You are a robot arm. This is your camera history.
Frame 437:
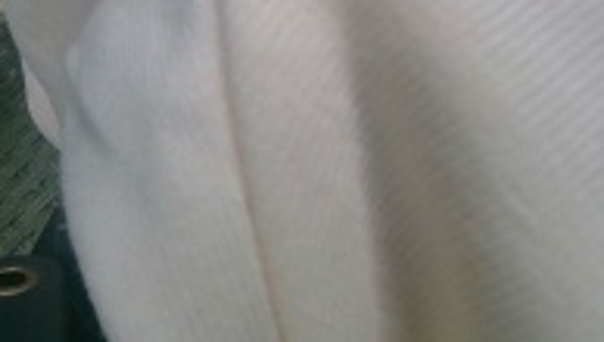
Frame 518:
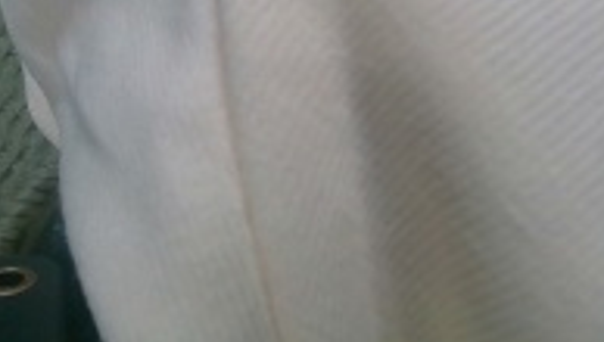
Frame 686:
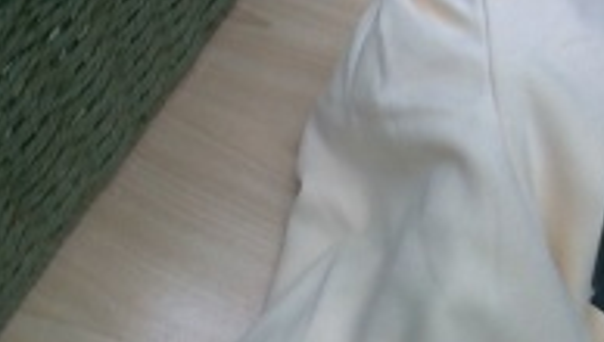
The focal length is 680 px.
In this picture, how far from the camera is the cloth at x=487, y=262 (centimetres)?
About 15.6 cm from the camera.
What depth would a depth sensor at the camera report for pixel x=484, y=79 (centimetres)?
Around 18.1 cm.
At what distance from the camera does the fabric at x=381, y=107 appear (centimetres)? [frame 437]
5.7 cm.
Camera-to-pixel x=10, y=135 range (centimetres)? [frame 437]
Approximately 31.8 cm.
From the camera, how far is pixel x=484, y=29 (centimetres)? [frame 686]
It's roughly 18.9 cm from the lens.
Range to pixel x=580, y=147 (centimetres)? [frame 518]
It's about 5.6 cm away.
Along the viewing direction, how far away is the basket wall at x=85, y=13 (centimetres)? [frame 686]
Approximately 18.1 cm.
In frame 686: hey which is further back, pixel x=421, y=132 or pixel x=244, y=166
Pixel x=244, y=166 sits farther back.
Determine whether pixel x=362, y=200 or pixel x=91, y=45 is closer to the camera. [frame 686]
Pixel x=91, y=45 is closer to the camera.
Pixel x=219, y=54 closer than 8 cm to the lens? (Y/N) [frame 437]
Y
